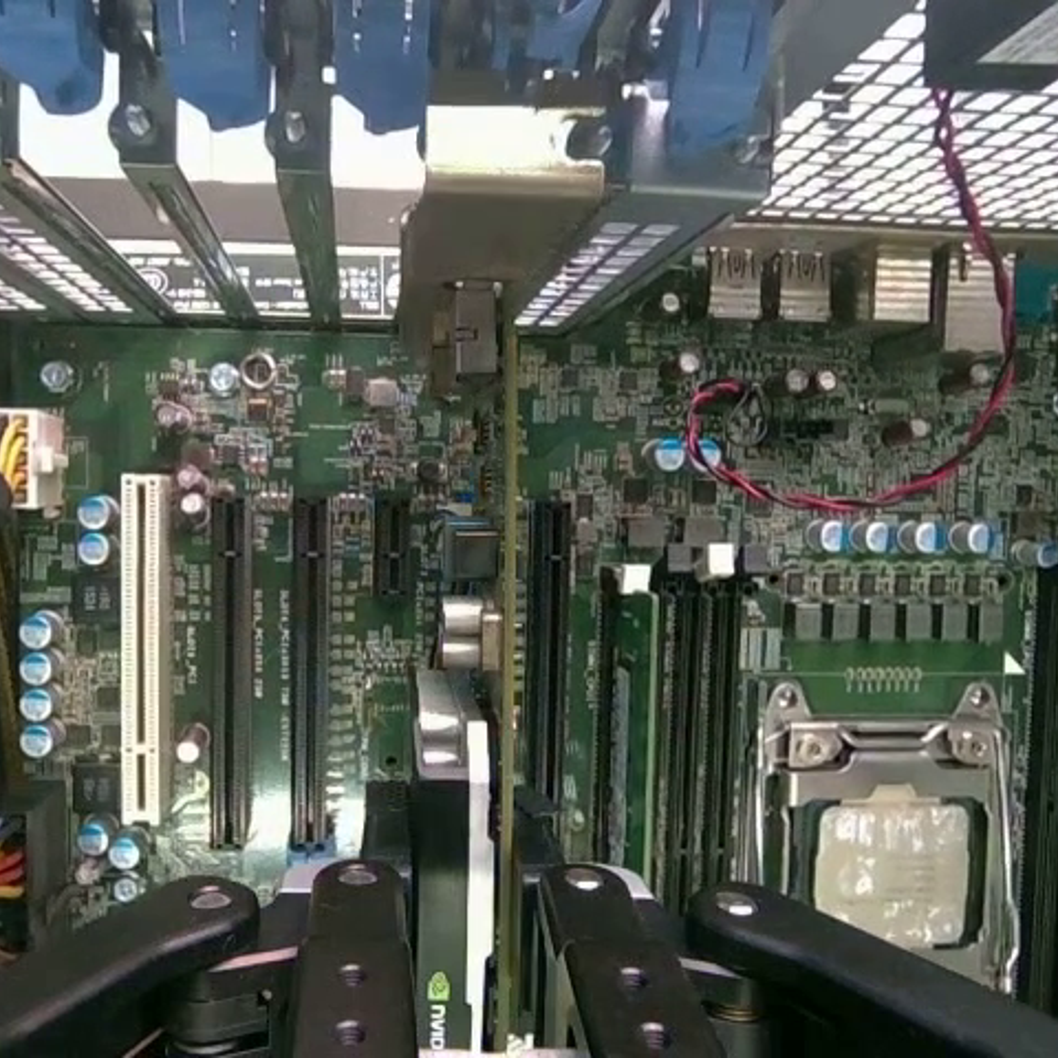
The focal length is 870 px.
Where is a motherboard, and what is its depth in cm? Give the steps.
Location: (776, 695)
Endpoints: (24, 617), (1037, 656)
Apparent span = √((1037 − 24)² + (656 − 617)²) = 1014 px
Physical span ≈ 27.2 cm
Depth = focal length × physical span / apparent span = 870 × 27.2 / 1014 = 23.3 cm
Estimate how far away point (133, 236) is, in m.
0.147
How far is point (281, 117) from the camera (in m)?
0.113
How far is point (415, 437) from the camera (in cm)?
22.6
